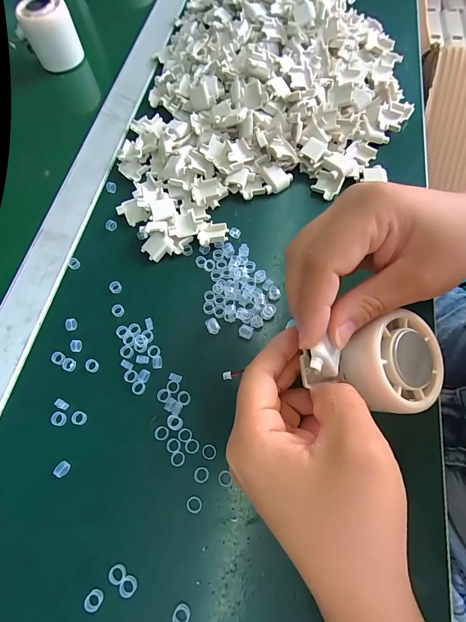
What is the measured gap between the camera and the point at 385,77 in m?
0.351

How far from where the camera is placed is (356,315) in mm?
164

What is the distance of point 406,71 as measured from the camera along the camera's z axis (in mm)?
365

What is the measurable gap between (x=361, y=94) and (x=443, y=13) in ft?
2.489

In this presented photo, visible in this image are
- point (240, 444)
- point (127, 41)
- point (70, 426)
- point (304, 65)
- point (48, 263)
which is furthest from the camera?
point (127, 41)

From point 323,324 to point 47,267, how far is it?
0.788ft

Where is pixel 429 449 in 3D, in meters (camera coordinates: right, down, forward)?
(0.137, 0.096, 0.230)

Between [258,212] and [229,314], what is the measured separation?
0.104 m

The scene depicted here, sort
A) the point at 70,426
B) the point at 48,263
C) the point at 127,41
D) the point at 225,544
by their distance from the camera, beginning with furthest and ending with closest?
the point at 127,41
the point at 48,263
the point at 70,426
the point at 225,544

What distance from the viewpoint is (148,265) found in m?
0.271

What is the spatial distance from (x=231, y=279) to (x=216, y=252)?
0.099 feet

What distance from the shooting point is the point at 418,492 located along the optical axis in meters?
0.221

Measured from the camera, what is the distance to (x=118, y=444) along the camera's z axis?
216 mm

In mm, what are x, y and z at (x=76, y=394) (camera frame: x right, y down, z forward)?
(-113, 60, 229)

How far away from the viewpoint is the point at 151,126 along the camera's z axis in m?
0.322

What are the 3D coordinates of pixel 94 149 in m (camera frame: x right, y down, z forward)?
(-0.144, -0.168, 0.334)

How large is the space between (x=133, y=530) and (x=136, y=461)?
38 mm

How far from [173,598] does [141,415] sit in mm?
104

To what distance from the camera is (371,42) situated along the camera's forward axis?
1.219ft

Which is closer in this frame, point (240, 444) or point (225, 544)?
point (240, 444)

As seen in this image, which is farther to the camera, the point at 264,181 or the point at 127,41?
the point at 127,41

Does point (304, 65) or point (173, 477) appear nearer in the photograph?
point (173, 477)

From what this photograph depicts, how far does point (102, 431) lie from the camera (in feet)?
0.721
